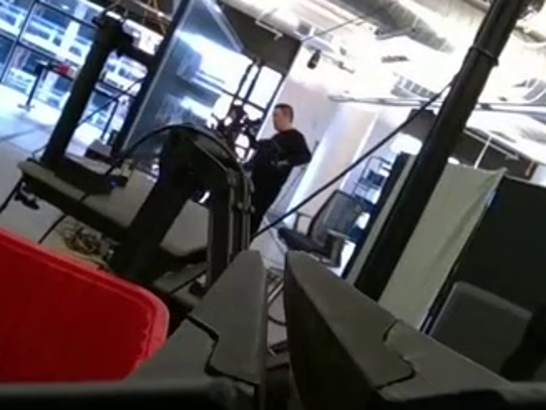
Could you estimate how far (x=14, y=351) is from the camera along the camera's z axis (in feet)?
2.024

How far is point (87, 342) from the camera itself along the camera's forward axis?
63.5cm

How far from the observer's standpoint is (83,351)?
0.636 meters

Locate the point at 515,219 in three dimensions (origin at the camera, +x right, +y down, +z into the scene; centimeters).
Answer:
(165.6, 9.7, 386.3)

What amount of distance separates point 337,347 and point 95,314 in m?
0.610

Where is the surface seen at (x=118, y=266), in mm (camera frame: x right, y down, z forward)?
(-218, 86, 745)

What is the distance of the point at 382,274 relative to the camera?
811mm

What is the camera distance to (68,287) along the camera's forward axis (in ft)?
2.034

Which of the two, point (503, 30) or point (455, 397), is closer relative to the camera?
point (455, 397)

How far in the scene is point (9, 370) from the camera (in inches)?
24.40

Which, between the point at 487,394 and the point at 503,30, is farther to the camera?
the point at 503,30

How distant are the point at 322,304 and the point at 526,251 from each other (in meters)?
3.975

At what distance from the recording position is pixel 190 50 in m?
1.302

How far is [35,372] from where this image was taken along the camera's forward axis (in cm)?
62.5

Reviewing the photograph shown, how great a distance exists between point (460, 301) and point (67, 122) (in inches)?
58.39

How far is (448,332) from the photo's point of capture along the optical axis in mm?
1930

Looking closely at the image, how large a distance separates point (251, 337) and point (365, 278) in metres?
0.760

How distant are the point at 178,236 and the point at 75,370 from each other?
68.1 centimetres

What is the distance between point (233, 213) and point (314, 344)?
558 mm

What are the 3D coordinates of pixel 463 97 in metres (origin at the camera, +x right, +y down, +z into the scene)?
(0.275, -0.158, 0.799)

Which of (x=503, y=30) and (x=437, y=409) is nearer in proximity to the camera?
(x=437, y=409)
